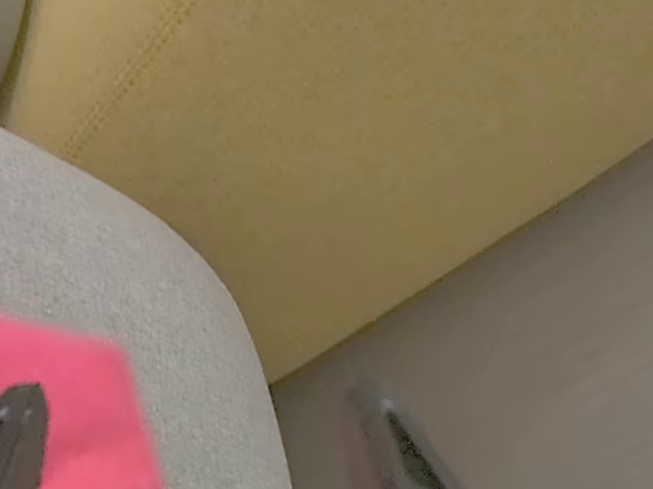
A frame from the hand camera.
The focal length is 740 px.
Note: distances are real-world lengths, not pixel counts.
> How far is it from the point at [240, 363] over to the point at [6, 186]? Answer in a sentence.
In the real scene, the point at [240, 363] and the point at [6, 186] are separated by 13.3 cm, point to point.
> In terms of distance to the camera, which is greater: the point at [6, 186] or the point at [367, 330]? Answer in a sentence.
When the point at [6, 186] and the point at [367, 330] are compared by camera distance, the farther is the point at [367, 330].
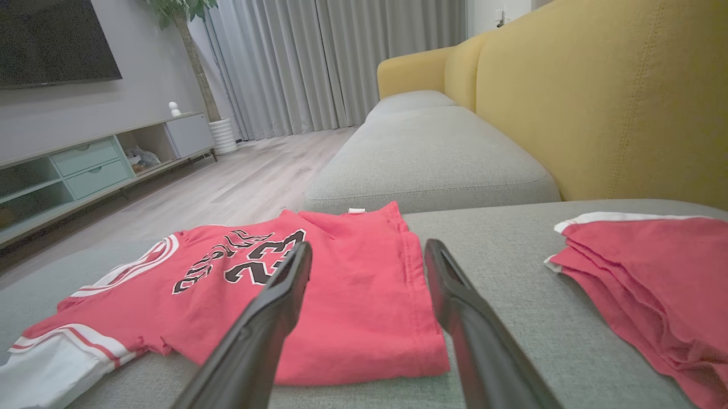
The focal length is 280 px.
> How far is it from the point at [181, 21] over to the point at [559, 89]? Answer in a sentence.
In the real scene, the point at [181, 21] and the point at [559, 89] are separated by 344.5 cm, point to point.
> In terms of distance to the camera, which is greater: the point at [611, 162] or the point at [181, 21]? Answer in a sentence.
When the point at [611, 162] and the point at [181, 21] are compared by camera distance, the farther is the point at [181, 21].
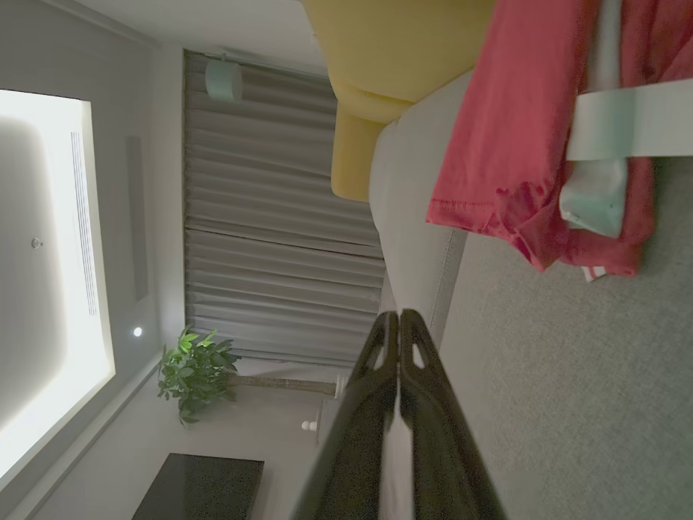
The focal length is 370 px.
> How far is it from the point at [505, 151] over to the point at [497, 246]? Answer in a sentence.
In the real scene, the point at [505, 151] and the point at [497, 246] are separated by 10.8 cm, point to point.
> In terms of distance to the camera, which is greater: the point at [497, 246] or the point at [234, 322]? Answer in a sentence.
When the point at [497, 246] and the point at [234, 322] are compared by camera distance, the farther is the point at [234, 322].
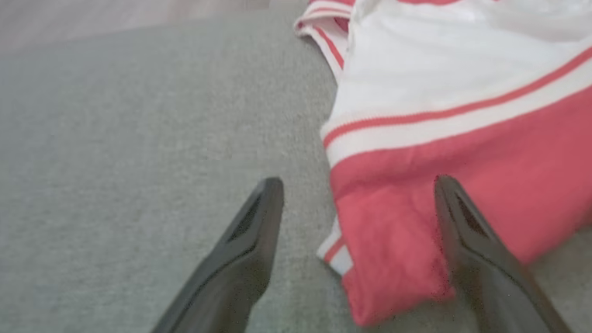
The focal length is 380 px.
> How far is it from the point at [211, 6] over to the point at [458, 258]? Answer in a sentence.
In the real scene, the point at [211, 6] and the point at [458, 258] are separated by 121.4 cm, point to point.
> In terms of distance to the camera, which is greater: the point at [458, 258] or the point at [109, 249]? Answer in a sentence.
When the point at [458, 258] and the point at [109, 249] are compared by camera distance, the farther is the point at [109, 249].
